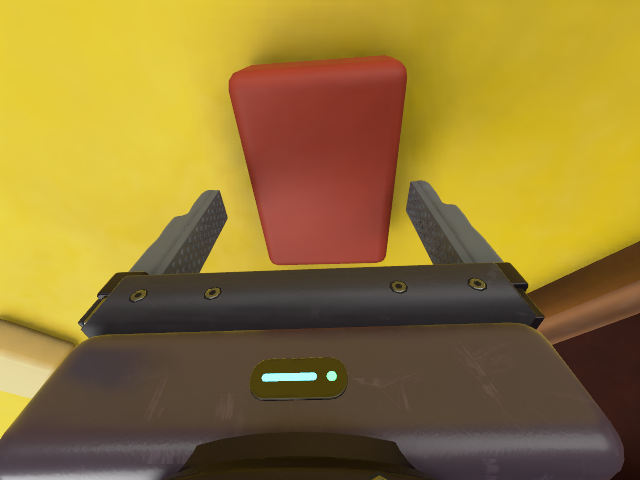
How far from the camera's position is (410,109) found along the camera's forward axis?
0.17 metres

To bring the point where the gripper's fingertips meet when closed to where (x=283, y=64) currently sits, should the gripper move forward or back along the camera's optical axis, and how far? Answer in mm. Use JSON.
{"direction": "back", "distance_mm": 21}

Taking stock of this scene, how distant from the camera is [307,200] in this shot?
0.549ft

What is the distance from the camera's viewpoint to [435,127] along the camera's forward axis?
0.18 metres

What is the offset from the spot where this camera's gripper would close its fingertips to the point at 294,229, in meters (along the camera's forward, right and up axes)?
(0.019, -0.014, -0.017)

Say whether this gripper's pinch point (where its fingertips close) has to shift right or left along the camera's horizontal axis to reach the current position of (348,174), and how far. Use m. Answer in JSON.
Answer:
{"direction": "right", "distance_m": 0.020}

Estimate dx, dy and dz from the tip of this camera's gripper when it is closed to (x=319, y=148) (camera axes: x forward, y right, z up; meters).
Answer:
(-0.015, 0.003, 0.026)

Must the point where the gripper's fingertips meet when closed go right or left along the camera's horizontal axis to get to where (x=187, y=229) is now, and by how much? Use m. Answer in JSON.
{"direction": "left", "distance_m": 0.059}

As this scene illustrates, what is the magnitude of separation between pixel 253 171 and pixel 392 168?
81 millimetres

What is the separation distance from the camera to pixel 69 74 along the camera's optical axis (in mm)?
164

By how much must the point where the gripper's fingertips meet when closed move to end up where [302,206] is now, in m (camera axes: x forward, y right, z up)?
(0.008, -0.008, -0.003)

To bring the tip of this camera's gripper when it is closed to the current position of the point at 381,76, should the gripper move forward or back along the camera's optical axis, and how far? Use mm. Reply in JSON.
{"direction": "back", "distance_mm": 37}

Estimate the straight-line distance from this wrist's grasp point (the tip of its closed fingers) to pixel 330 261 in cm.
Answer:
5.6

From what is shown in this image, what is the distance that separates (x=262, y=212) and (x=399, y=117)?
0.321 ft

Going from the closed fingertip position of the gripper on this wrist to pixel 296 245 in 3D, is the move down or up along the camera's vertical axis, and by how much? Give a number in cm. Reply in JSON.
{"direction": "down", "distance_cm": 2.8}

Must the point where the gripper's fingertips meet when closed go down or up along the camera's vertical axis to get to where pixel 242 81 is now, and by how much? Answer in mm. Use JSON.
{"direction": "up", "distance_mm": 52}

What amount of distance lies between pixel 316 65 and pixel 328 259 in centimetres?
12.0

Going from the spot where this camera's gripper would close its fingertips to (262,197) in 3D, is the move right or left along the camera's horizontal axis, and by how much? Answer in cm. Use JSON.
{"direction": "left", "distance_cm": 3.3}

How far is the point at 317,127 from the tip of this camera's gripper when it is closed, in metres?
0.04

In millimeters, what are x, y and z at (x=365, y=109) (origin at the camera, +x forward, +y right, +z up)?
(134, 23, 65)
